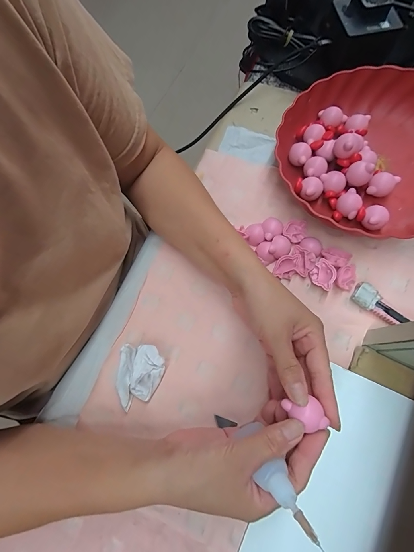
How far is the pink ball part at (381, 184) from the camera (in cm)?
34.7
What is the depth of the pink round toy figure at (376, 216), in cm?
33.8
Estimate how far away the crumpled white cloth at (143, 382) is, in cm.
30.5
